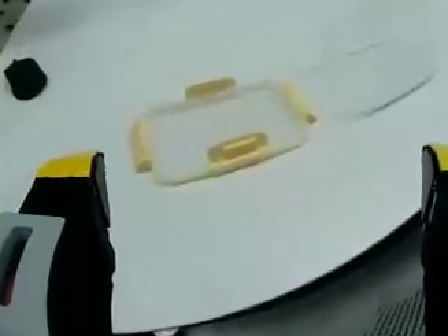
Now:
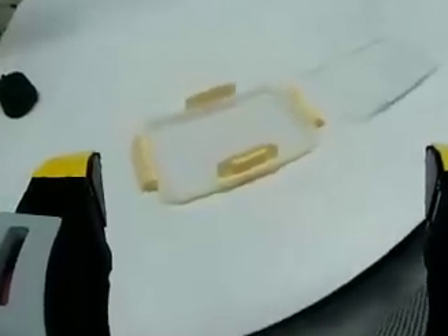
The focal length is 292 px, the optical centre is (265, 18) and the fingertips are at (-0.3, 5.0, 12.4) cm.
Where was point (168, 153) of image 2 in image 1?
[165, 139]
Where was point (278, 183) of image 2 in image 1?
[270, 172]
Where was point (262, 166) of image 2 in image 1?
[253, 154]
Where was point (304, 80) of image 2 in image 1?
[302, 77]
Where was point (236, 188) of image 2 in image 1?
[228, 174]
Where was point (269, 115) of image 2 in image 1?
[263, 109]
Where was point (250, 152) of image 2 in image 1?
[240, 140]
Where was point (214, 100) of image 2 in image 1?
[212, 92]
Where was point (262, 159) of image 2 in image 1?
[252, 147]
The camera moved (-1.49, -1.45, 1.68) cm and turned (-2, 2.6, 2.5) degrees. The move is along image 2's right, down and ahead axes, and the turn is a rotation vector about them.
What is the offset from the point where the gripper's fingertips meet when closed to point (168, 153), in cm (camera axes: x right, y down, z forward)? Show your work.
Same point in image 1: (165, 139)
Lens distortion: too large to triangulate
Estimated depth ≈ 27.2 cm
Right of the camera ≈ -10.2 cm
Down from the camera ≈ 14.2 cm
From the fingertips = (right, down, depth) − fingertips = (-10.2, 14.2, 27.2) − (-0.3, 5.0, 12.4) = (-9.9, 9.2, 14.8) cm
Would the fingertips close on that exact spot? no
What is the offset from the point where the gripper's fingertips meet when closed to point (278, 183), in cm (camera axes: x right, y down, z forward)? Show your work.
Same point in image 1: (270, 172)
Lens distortion: too large to triangulate
Estimated depth ≈ 24.8 cm
Right of the camera ≈ 1.3 cm
Down from the camera ≈ 15.8 cm
From the fingertips = (right, down, depth) − fingertips = (1.3, 15.8, 24.8) − (-0.3, 5.0, 12.4) = (1.6, 10.8, 12.4) cm
Would the fingertips close on that exact spot? no
